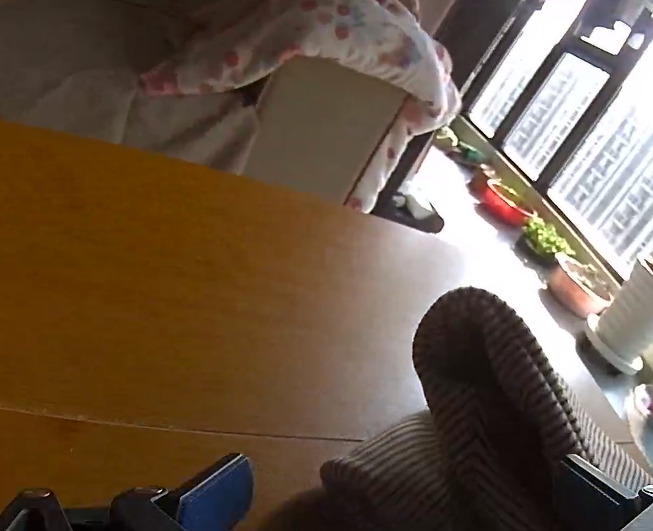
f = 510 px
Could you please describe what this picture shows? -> A gripper is over a wooden table with a ribbed grey-brown cloth at its jaws, while potted plants stand by a bright window and a fabric with a red pattern is draped over furniture in the background.
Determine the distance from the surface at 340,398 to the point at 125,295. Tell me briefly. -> Looks like 13 cm.
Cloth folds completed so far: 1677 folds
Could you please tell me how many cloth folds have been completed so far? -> So far, 1677 folds have been completed.
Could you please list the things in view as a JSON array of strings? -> ["wooden table", "ribbed grey-brown cloth", "gripper jaws", "potted plants", "window", "white fabric with a red pattern", "buildings outside"]
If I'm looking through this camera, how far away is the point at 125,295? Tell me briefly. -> 26 cm or so.
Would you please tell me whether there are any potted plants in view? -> Yes, there are.
